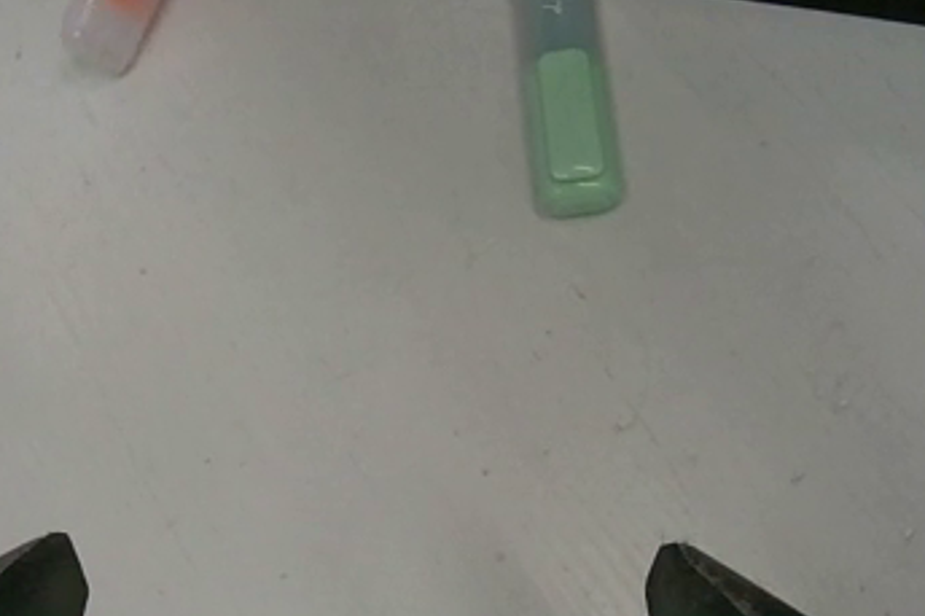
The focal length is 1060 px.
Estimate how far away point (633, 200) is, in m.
0.301
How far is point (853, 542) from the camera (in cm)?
26.8
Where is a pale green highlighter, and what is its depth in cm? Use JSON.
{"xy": [563, 84], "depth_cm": 29.6}
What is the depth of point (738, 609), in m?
0.115
